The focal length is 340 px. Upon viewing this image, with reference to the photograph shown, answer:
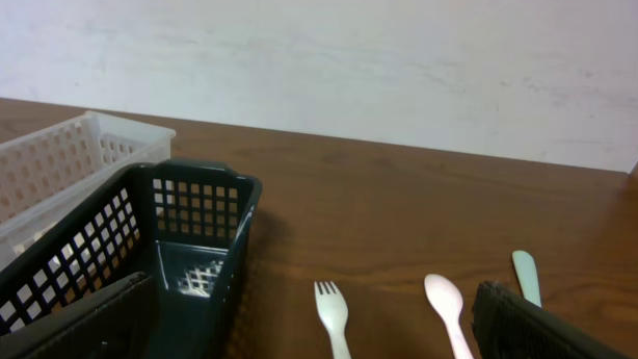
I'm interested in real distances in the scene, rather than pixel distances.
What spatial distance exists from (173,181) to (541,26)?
0.547m

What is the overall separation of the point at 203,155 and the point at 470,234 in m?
0.384

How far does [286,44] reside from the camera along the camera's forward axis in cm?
52.9

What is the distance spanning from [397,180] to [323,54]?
0.752ft

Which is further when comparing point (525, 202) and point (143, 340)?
point (525, 202)

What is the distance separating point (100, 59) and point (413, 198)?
0.558 m

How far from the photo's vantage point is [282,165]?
1.659 ft

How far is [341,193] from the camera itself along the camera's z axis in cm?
45.7

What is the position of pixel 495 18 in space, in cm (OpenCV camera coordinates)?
(25.7, -23.5, 49.4)

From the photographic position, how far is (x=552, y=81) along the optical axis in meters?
0.536

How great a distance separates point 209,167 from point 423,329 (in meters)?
0.233

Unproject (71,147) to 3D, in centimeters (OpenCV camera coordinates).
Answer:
(-26.7, -3.5, 35.5)

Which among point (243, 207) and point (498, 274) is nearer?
point (243, 207)

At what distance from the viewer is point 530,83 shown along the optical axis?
0.540 m

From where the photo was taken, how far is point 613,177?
23.22 inches

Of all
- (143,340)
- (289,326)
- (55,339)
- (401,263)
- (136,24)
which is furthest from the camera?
(136,24)

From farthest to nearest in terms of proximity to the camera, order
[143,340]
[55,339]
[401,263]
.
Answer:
[401,263], [143,340], [55,339]

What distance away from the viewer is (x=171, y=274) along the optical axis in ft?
1.003

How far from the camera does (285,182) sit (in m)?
0.466

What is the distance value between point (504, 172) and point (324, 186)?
319mm

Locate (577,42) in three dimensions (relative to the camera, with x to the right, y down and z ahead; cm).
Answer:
(38.4, -20.4, 50.5)

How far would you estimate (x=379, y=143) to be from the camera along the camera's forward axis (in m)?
0.613
